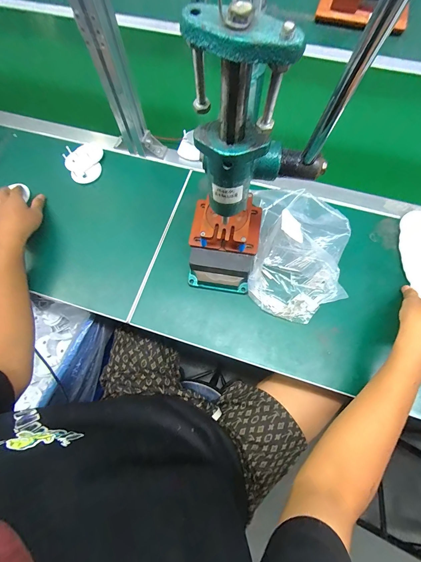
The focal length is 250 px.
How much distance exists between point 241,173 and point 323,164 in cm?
9.1

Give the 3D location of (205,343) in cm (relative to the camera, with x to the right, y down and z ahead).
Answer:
(-0.8, 10.7, 42.8)

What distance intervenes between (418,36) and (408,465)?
143.1 centimetres

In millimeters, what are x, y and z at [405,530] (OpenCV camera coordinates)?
(703, 898, 908)

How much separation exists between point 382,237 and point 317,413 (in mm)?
375

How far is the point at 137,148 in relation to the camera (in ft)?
1.829

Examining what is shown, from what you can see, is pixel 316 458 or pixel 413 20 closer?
pixel 316 458

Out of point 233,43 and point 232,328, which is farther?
point 232,328

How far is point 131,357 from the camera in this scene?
1.869ft

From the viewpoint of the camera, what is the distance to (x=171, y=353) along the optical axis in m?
0.637

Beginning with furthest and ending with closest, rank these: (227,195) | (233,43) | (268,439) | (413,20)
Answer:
(413,20)
(268,439)
(227,195)
(233,43)

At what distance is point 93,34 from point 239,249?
0.365 meters

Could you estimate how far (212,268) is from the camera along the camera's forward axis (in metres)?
0.421

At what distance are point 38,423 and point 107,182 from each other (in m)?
0.453

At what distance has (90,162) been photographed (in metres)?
0.539

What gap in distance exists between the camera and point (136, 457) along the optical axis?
0.950 feet

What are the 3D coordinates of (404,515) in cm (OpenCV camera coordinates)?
(72.1, 87.0, 93.4)

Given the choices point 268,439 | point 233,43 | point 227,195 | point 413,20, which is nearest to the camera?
point 233,43

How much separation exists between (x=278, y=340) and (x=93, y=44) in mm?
522

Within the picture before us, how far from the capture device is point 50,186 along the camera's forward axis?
53.5cm

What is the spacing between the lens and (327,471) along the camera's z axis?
1.040 ft

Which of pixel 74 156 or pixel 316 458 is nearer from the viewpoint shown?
pixel 316 458

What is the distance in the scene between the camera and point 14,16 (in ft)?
2.294
